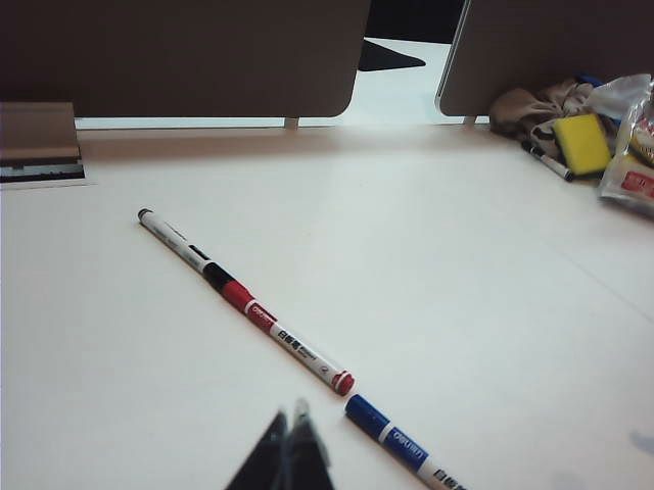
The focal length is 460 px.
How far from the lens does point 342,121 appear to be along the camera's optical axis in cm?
85.5

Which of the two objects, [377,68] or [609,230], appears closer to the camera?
[609,230]

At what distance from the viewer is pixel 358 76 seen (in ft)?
3.720

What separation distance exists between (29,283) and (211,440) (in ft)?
0.716

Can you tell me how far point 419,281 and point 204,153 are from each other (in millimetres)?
356

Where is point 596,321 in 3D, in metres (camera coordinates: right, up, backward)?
(0.272, -0.078, -0.487)

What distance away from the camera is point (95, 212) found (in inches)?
19.23

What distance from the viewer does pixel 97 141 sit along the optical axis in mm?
623

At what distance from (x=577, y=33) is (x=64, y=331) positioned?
3.261 ft

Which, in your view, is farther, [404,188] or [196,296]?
[404,188]

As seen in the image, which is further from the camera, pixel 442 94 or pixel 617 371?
pixel 442 94

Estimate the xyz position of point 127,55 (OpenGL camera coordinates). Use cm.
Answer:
(-26.6, 24.4, -59.5)

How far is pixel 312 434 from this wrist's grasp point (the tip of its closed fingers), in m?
0.243

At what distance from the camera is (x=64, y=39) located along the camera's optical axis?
21.76 inches

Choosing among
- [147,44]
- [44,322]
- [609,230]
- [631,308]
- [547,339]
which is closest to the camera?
[44,322]

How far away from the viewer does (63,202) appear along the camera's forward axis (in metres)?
0.495

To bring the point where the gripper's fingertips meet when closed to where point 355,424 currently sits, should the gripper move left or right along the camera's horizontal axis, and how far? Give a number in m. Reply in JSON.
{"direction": "right", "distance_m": 0.023}

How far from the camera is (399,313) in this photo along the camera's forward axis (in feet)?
1.448

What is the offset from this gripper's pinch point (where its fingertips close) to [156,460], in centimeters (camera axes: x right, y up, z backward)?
(-10.1, -9.4, -19.1)

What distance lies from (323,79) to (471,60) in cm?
30.4

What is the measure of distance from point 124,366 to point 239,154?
1.289ft

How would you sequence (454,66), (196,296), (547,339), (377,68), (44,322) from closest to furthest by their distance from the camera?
(44,322) < (196,296) < (547,339) < (454,66) < (377,68)

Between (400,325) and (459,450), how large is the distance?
124mm

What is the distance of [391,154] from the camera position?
76.8 cm

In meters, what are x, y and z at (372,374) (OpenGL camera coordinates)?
(0.029, -0.103, -0.374)

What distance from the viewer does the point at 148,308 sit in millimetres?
390

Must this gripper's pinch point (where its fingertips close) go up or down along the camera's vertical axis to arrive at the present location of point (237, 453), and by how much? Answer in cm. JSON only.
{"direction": "down", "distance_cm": 9.6}
